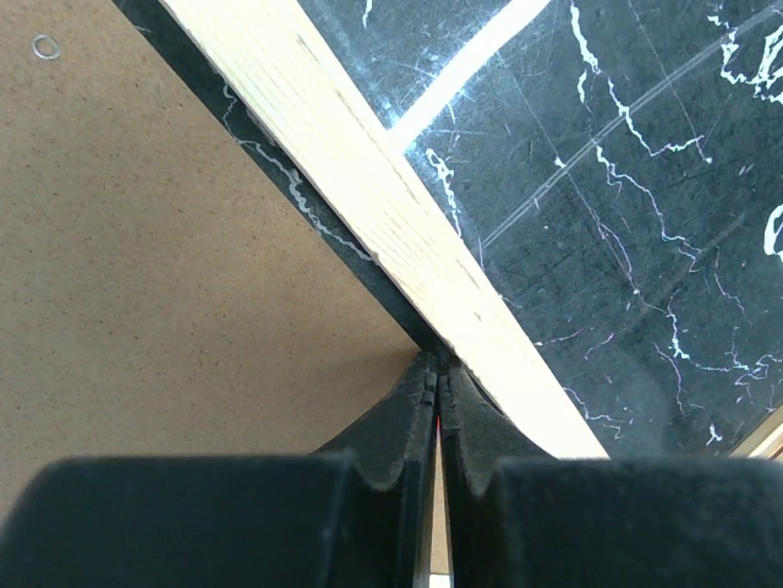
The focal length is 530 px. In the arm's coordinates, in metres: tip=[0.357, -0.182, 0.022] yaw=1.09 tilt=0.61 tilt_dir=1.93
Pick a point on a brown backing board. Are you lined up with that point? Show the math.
Brown backing board: pixel (160, 325)
Where the gripper would land, going straight down: (435, 361)
Gap right in the image ~ -0.065 m
Gap up in the image ~ 0.026 m
Image right, in the arm's axes = (cos(yaw), sin(yaw)) = (cos(1.09), sin(1.09)) = (0.462, 0.887)
Image up, in the arm's axes = (-sin(yaw), cos(yaw)) = (-0.887, 0.462)
Move = gap right * image right + gap up * image up = -0.065 * (0.462, 0.887) + 0.026 * (-0.887, 0.462) = (-0.053, -0.046) m
Target = tip + move = (0.357, -0.182) + (-0.053, -0.046) = (0.304, -0.228) m
Length of the move = sqrt((-0.053)**2 + (-0.046)**2) = 0.070 m
Lined up (within 0.02 m)? 0.070 >= 0.02, so no
